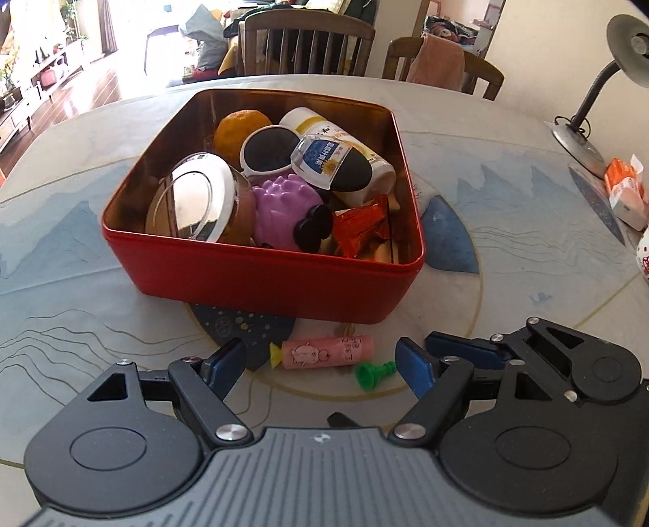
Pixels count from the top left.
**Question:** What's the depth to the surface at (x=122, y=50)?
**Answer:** I'd estimate 258.4 centimetres.

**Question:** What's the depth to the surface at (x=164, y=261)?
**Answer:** I'd estimate 14.3 centimetres.

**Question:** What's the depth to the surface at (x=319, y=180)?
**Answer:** I'd estimate 18.0 centimetres.

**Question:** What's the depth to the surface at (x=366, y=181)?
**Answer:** I'd estimate 18.8 centimetres.

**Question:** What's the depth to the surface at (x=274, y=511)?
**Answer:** I'd estimate 3.7 centimetres.

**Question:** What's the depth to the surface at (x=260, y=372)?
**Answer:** I'd estimate 16.3 centimetres.

